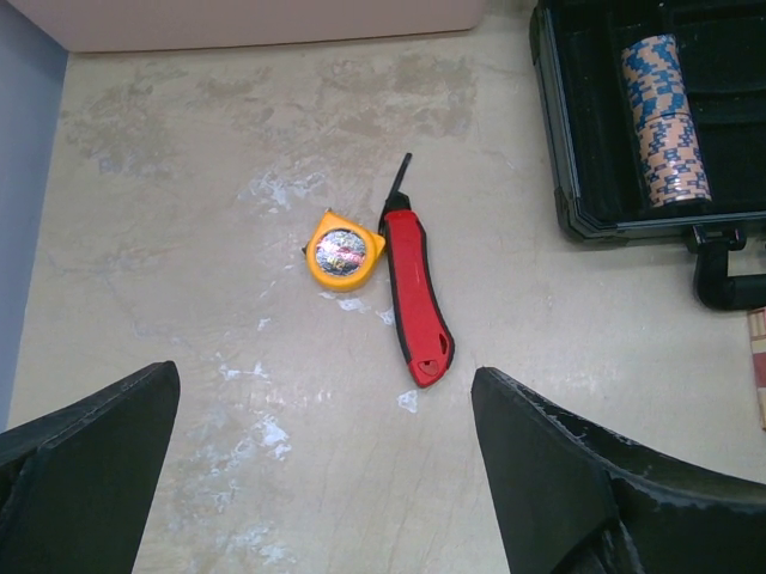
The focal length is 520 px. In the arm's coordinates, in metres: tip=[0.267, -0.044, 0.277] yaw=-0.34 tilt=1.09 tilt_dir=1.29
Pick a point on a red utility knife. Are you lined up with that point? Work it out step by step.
Red utility knife: pixel (426, 340)
Going straight down, the gripper lands at: (374, 405)
Gap right in the image ≈ 0.042 m
Gap up in the image ≈ 0.048 m
Image right, in the arm's axes = (cos(yaw), sin(yaw)) = (cos(-0.34), sin(-0.34)) = (0.943, -0.333)
Image up, in the arm's axes = (-sin(yaw), cos(yaw)) = (0.333, 0.943)
Move = gap right × image right + gap up × image up = 0.042 × (0.943, -0.333) + 0.048 × (0.333, 0.943) = (0.056, 0.031) m
Goal = tip + move = (0.267, -0.044) + (0.056, 0.031) = (0.323, -0.013) m
Length of the move = √(0.056² + 0.031²) = 0.064 m
Lined up (within 0.02 m)? 0.064 ≥ 0.02, so no
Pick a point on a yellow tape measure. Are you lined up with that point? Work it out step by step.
Yellow tape measure: pixel (345, 245)
Going straight down, the gripper lands at: (374, 405)
Gap right in the image ≈ -0.022 m
Gap up in the image ≈ 0.124 m
Image right, in the arm's axes = (cos(yaw), sin(yaw)) = (cos(-0.34), sin(-0.34)) = (0.943, -0.333)
Image up, in the arm's axes = (-sin(yaw), cos(yaw)) = (0.333, 0.943)
Move = gap right × image right + gap up × image up = -0.022 × (0.943, -0.333) + 0.124 × (0.333, 0.943) = (0.021, 0.124) m
Goal = tip + move = (0.267, -0.044) + (0.021, 0.124) = (0.288, 0.080) m
Length of the move = √(0.021² + 0.124²) = 0.126 m
Lined up (within 0.02 m)? 0.126 ≥ 0.02, so no
